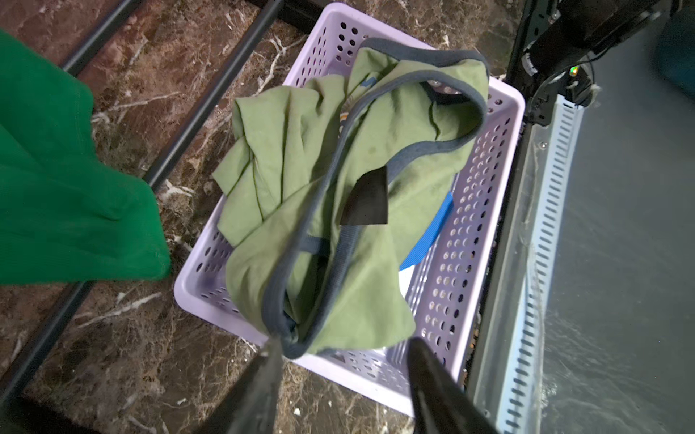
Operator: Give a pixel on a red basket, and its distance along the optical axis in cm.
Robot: Not in view
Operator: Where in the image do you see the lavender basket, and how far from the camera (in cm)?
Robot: [210, 300], 21.1 cm
